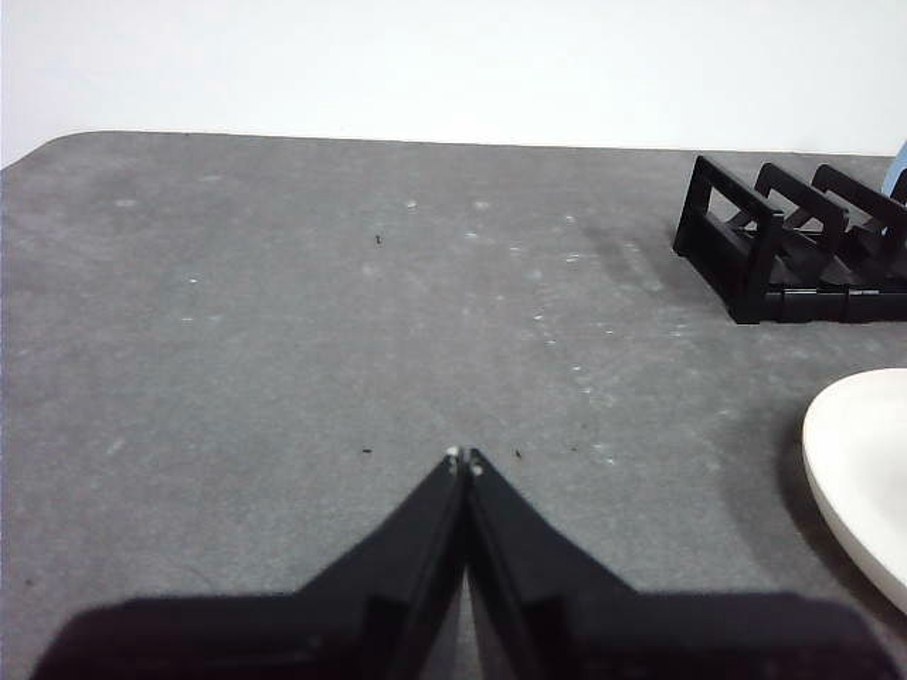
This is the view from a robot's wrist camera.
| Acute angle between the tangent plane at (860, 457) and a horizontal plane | 23° |
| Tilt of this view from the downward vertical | 57° |
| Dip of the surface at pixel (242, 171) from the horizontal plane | 0° |
